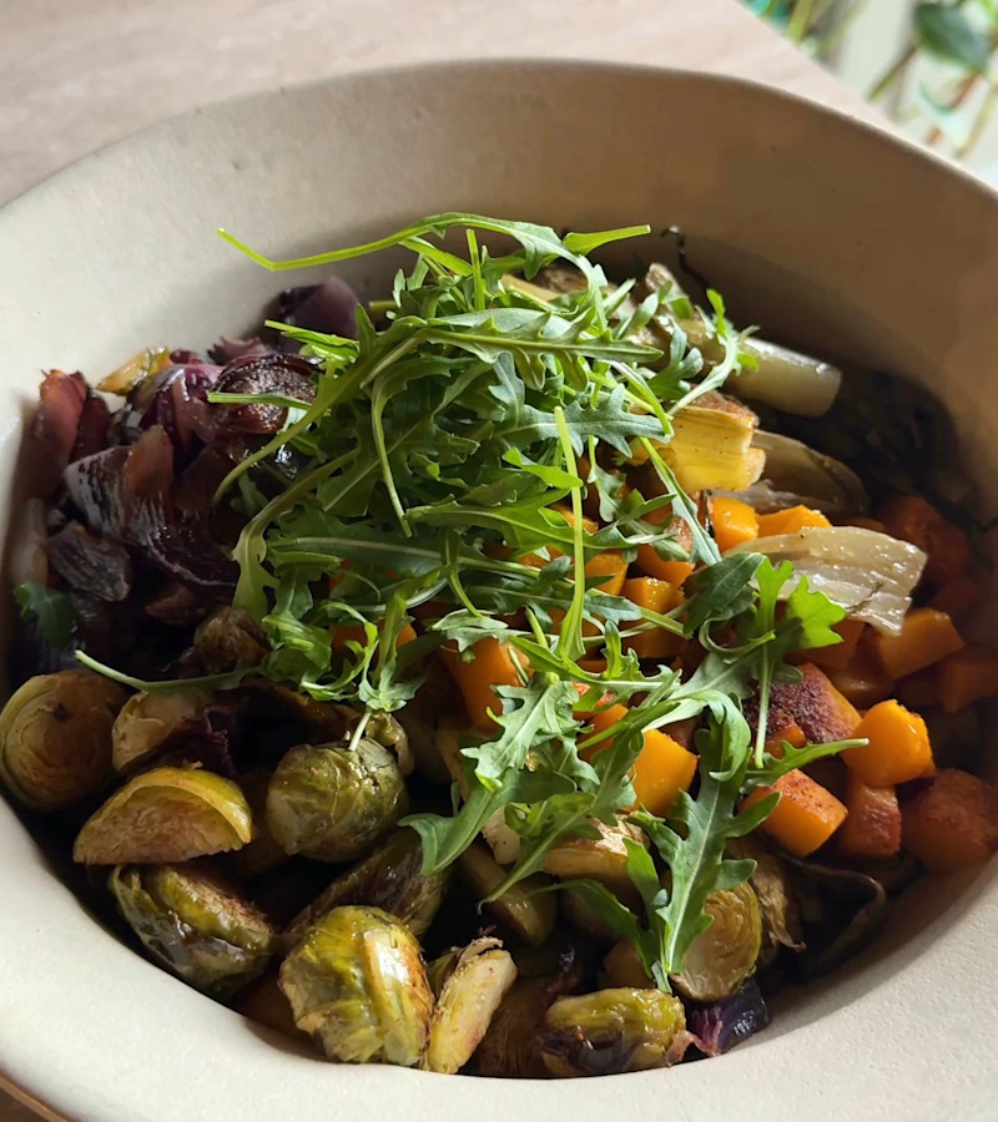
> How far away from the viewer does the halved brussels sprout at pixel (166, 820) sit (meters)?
0.347
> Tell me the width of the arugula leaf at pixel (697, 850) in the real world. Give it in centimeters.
2.8
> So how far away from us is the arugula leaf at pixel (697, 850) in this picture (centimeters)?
35.7
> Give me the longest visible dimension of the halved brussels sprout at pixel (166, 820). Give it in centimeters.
3.6
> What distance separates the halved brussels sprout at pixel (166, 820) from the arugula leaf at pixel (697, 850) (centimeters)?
11.2
